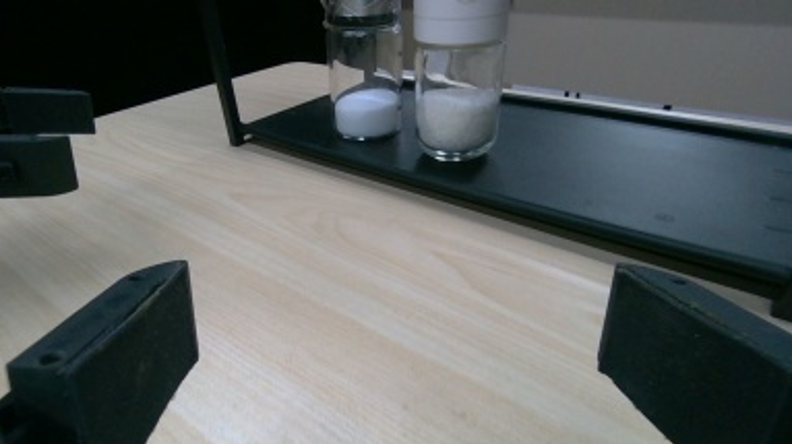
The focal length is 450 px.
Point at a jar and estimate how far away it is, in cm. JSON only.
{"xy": [362, 23], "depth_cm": 32.0}
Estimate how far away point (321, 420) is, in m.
0.168
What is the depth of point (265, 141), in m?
0.405
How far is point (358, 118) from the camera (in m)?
0.360
